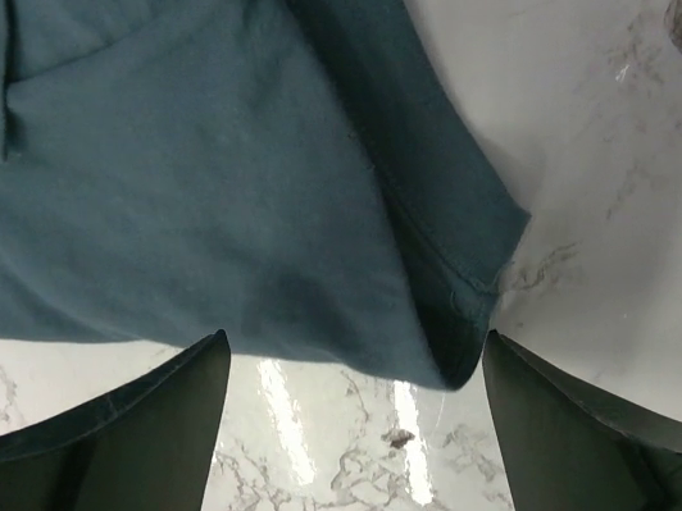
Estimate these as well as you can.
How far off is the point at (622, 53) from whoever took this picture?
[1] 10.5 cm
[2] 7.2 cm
[1]
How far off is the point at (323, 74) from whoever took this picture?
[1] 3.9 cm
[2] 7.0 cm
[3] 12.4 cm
[3]
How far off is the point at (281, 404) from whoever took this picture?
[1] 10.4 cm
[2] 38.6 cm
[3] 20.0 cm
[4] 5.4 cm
[3]
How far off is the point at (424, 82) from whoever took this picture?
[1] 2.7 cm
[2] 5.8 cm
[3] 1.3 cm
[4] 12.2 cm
[4]
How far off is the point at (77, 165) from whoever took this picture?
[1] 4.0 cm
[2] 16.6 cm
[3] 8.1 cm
[2]
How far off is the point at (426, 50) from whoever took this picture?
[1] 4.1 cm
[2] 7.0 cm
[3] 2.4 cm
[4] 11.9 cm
[4]
